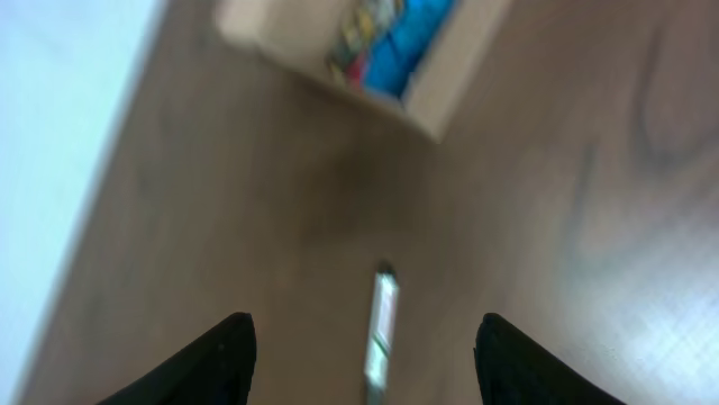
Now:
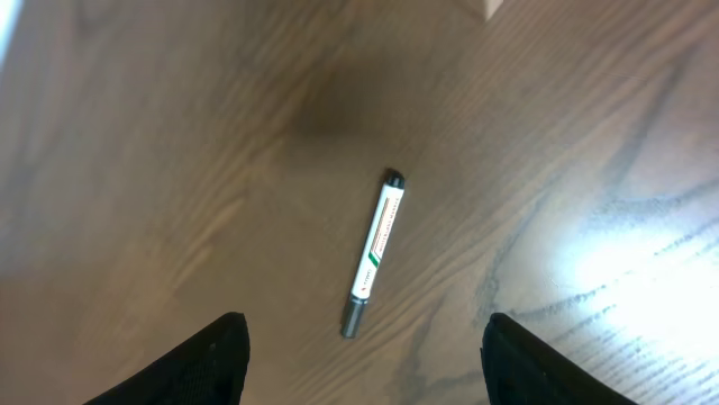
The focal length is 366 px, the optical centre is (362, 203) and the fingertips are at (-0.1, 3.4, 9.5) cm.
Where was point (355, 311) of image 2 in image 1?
[371, 390]
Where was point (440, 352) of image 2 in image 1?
out of view
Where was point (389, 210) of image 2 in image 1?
[384, 296]
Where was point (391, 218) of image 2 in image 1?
[387, 303]
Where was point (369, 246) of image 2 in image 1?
[372, 327]
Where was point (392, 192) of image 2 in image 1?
[385, 282]
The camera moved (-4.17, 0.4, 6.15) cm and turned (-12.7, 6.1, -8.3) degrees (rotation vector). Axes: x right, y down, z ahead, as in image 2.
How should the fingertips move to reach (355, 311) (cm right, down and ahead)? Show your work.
Match in image 1: (371, 390)
Lens distortion: small
Corrected for the turn = (371, 390) rotated by (12.7, -6.1, 8.3) degrees = (313, 294)
Disparity in x = 313 - 355 = -42 px
Pixels from centre = 313 - 362 = -49 px
Depth = (focal length · move right - pixels from centre · move ahead) / disparity = (366 · (-4.17) - (-49) · 6.15) / (-42) = (-1526.22 - (-301.35)) / (-42) = -1224.87 / (-42) = 29.2 cm
Right of the camera = (x - centre x) · depth / focal length = (355 - 362) · 29.2 / 366 = -0.6 cm
Down from the camera = (y - centre y) · depth / focal length = (311 - 203) · 29.2 / 366 = 8.6 cm
From the fingertips = (right, down, depth) - fingertips = (-0.6, 8.6, 29.2) - (-0.1, 3.4, 9.5) = (-0.5, 5.2, 19.7) cm
If I closed now, would that point be between the fingertips? no
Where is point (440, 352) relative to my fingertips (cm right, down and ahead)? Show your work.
Match in image 1: out of view, so can't triangulate
Estimated depth ≈ 28.6 cm
Right of the camera = (x - centre x) · depth / focal length = (440 - 362) · 28.6 / 366 = 6.1 cm
Down from the camera = (y - centre y) · depth / focal length = (352 - 203) · 28.6 / 366 = 11.6 cm
From the fingertips = (right, down, depth) - fingertips = (6.1, 11.6, 28.6) - (-0.1, 3.4, 9.5) = (6.2, 8.2, 19.1) cm
If I closed now, would that point be between the fingertips? no
